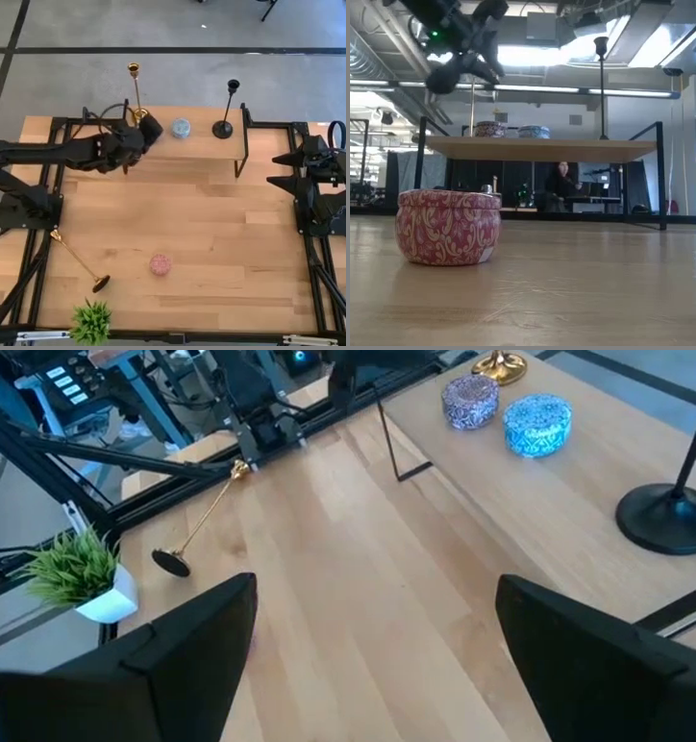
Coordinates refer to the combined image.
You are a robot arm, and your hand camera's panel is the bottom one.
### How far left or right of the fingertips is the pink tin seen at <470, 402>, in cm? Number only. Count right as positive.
12.5

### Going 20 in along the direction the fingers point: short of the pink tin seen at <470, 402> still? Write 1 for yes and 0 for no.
0

